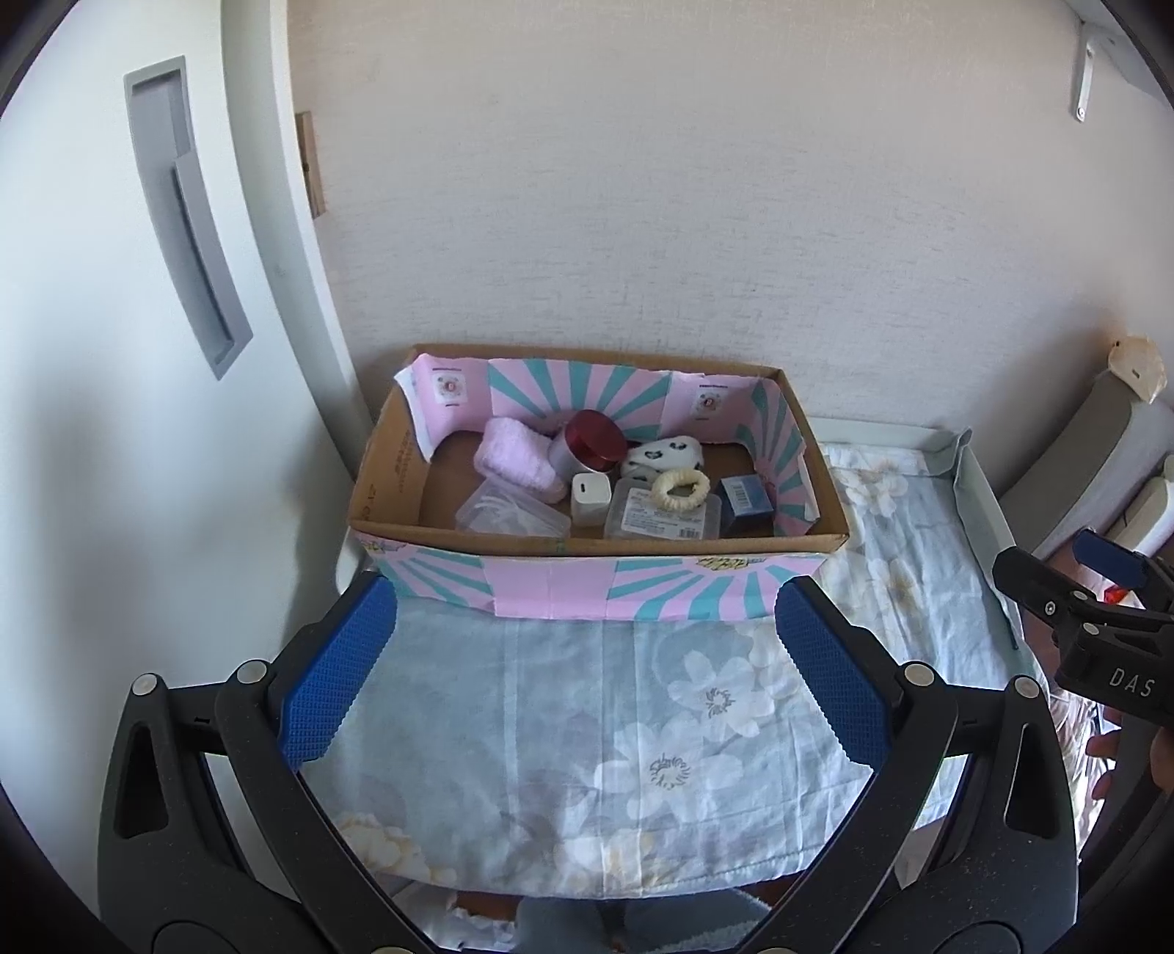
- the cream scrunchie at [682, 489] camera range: 36.9 cm.
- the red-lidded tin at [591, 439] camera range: 36.9 cm.
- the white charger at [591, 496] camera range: 35.0 cm.
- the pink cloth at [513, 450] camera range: 36.1 cm.
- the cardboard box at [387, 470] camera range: 30.3 cm.
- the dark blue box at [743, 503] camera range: 35.4 cm.
